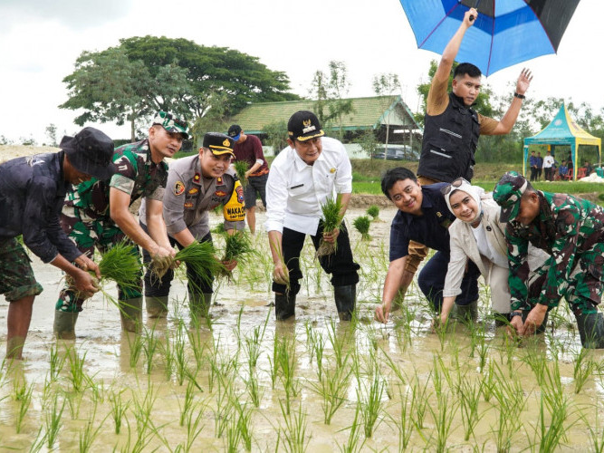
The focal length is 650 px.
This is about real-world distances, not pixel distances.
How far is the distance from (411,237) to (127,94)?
32.4m

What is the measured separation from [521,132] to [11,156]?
24872mm

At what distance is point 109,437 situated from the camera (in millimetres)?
2542

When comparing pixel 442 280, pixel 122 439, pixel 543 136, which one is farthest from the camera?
pixel 543 136

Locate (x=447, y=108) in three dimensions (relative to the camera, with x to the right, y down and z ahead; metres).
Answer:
(1.06, -0.86, 4.68)

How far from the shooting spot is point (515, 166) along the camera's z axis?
2832 centimetres

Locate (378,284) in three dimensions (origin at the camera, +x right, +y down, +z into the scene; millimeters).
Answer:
(707, 528, 5927)

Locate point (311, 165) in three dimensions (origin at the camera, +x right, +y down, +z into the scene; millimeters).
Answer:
(72, -444, 4687)

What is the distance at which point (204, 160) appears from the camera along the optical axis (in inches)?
184

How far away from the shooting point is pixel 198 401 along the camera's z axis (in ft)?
9.60

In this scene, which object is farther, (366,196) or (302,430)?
(366,196)

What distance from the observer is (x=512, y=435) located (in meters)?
2.55

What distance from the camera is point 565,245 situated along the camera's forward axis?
3715mm

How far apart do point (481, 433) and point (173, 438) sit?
1.24 metres

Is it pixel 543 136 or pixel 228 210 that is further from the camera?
pixel 543 136

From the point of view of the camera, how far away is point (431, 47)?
533cm

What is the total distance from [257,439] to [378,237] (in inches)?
296

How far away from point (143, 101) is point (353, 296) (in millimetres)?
33814

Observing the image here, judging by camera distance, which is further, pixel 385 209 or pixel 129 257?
pixel 385 209

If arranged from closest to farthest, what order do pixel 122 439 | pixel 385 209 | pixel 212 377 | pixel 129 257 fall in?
pixel 122 439
pixel 212 377
pixel 129 257
pixel 385 209

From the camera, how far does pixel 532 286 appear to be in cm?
416

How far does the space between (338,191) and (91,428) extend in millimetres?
2738

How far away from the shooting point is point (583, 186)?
19034 mm
